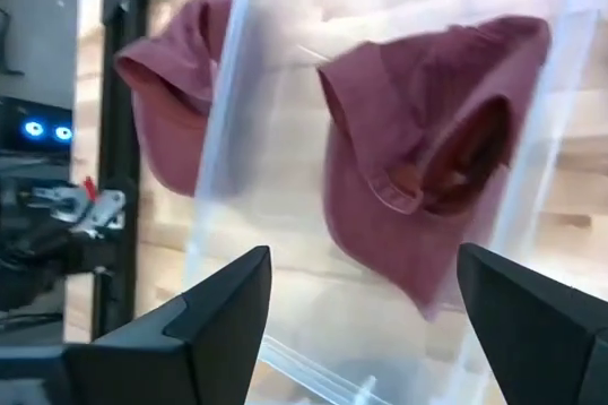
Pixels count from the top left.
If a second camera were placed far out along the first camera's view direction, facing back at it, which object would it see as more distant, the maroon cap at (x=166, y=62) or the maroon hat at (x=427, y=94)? the maroon hat
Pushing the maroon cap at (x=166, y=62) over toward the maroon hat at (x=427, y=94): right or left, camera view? right
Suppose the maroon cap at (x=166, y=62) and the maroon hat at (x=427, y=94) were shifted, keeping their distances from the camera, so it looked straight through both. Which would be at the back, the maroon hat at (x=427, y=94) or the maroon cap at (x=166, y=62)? the maroon cap
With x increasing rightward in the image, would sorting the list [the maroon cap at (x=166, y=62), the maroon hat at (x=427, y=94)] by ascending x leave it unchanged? yes
